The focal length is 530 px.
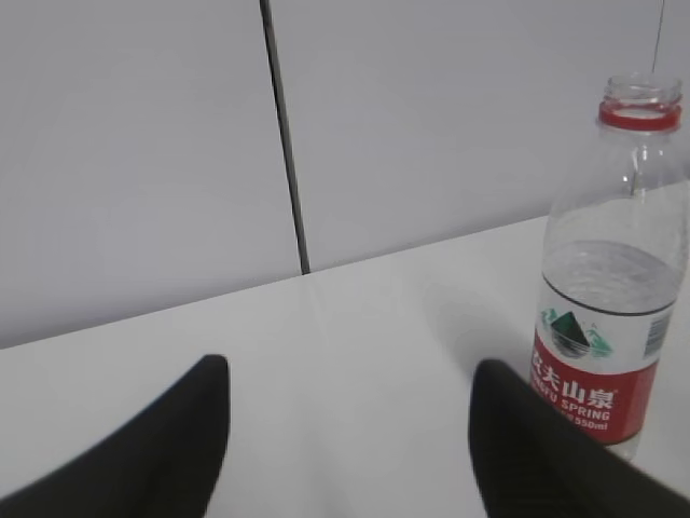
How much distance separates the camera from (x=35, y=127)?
0.407 m

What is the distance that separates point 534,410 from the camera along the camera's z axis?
0.302 ft

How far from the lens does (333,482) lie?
0.315 meters

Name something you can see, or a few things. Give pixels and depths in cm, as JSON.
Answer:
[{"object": "bottle", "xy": [611, 281], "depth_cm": 24.1}]

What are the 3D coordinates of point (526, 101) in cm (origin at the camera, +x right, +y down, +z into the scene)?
(18.0, -13.8, 52.8)

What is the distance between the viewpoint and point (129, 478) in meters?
0.073

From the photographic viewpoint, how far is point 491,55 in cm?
49.3

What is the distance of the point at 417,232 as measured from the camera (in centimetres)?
55.6

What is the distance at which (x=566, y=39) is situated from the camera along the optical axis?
1.674 feet

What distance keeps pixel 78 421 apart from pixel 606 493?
395 mm

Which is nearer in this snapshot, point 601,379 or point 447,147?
point 601,379

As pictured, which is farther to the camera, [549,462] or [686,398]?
[686,398]

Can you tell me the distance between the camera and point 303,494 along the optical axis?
1.016ft

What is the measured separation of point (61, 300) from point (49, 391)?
0.308ft

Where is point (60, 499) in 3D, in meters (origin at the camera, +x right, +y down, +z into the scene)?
(-0.036, 0.032, 0.067)

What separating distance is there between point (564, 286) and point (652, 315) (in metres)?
0.038

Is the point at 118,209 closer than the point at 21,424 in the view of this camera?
No

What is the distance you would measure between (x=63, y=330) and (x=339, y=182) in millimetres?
289
